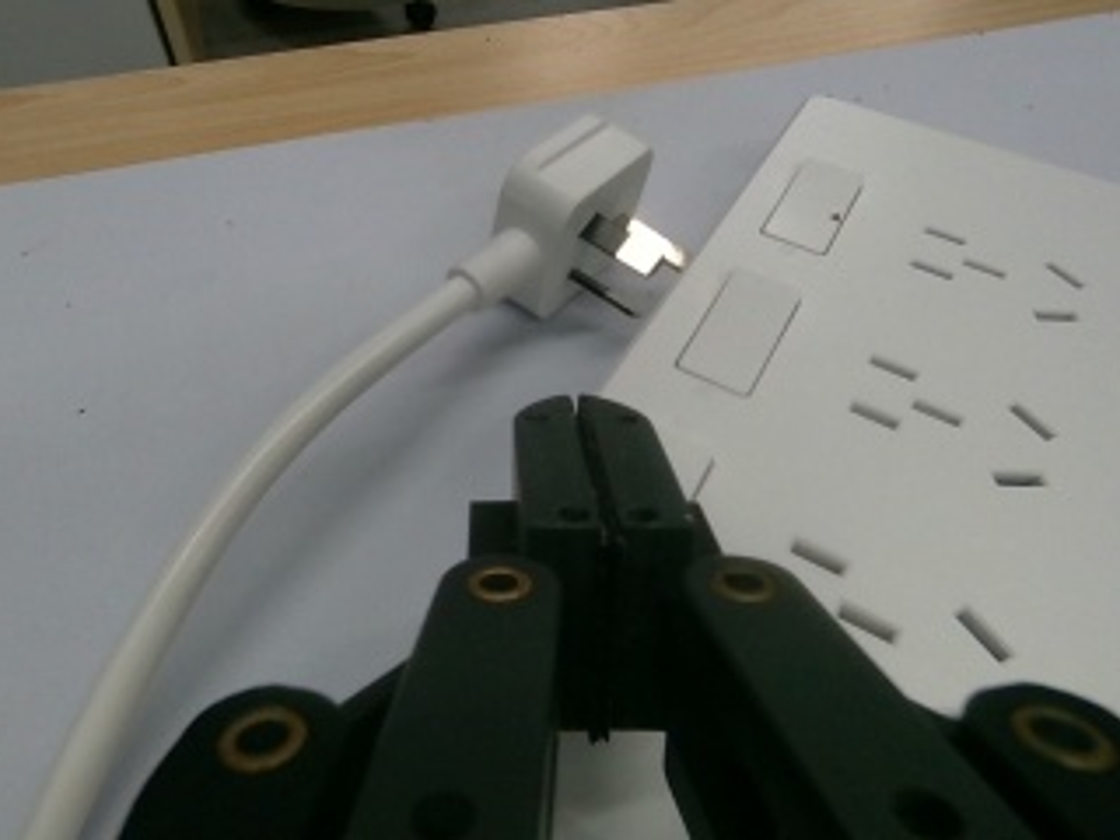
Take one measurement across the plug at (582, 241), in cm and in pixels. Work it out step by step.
True size ≈ 4.3 cm
Edges: (539, 318), (639, 141)
Apparent size = √((639 − 539)² + (318 − 141)²) = 203 px
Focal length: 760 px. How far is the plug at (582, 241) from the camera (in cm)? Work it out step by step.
Distance from the camera = focal length × true size / apparent size = 760 × 4.3 / 203 = 16.1 cm
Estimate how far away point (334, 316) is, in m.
0.175
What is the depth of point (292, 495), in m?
0.146
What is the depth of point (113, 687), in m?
0.108
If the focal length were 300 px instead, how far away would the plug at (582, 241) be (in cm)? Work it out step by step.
Distance from the camera = focal length × true size / apparent size = 300 × 4.3 / 203 = 6.4 cm
